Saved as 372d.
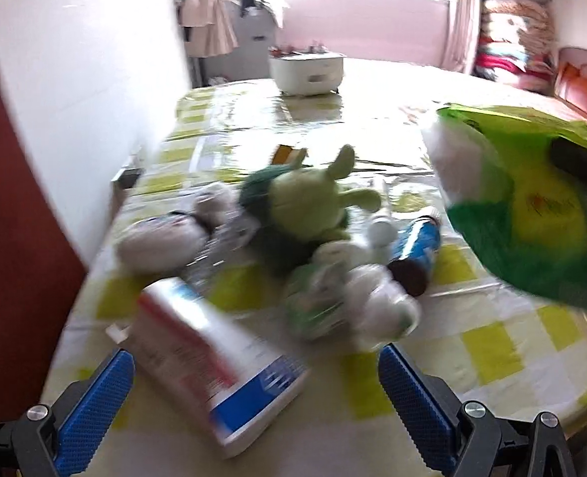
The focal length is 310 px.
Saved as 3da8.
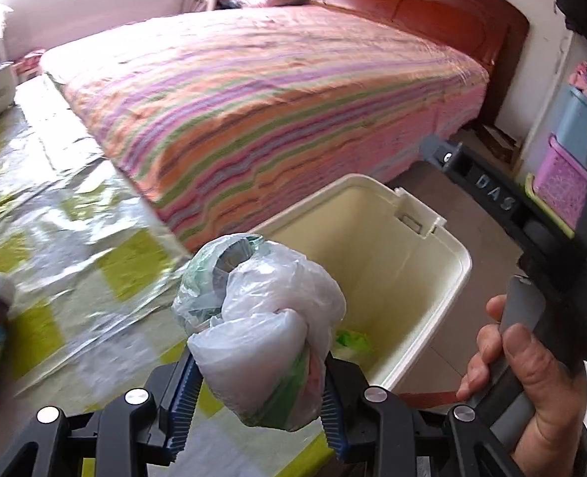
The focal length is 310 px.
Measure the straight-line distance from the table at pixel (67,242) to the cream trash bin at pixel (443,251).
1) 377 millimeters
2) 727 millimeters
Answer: 1
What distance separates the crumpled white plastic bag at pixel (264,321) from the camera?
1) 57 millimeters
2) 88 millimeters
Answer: 2
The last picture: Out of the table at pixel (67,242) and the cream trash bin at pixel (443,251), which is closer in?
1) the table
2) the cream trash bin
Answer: 1
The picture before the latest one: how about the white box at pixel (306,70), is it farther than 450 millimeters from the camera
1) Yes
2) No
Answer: 1
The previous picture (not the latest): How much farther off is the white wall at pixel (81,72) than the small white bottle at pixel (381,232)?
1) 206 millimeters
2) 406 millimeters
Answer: 1
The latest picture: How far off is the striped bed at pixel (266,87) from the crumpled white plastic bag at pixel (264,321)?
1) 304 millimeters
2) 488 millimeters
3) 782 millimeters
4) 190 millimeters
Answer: 2
